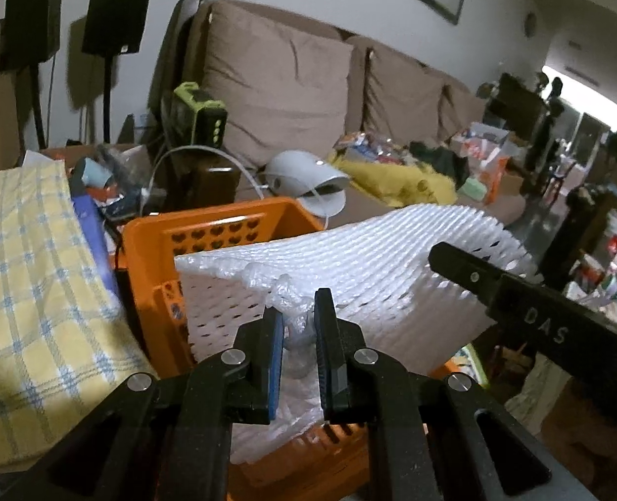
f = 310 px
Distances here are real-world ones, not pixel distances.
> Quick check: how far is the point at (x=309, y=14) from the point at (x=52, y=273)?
50.9 inches
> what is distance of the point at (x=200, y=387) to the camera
It's roughly 2.7 inches from the lens.
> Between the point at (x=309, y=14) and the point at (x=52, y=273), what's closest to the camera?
The closer one is the point at (x=52, y=273).
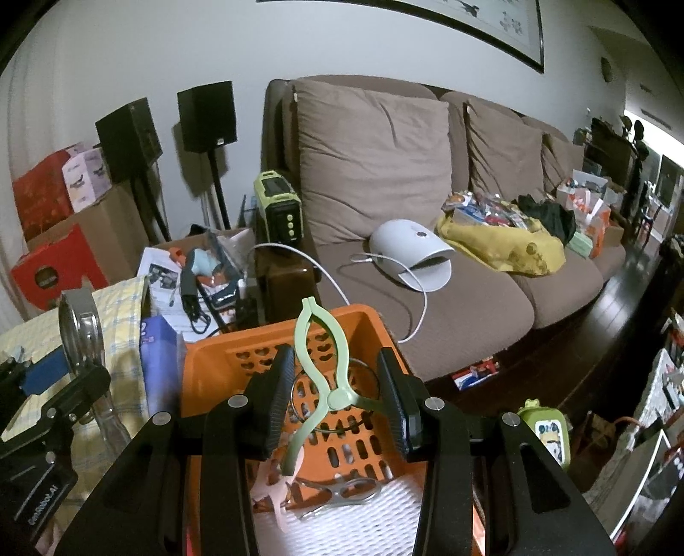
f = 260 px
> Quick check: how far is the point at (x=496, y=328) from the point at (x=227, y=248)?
27.0 inches
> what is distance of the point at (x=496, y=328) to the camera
It's roughly 20.5 inches from the lens.
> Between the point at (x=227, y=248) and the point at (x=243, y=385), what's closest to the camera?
The closer one is the point at (x=243, y=385).
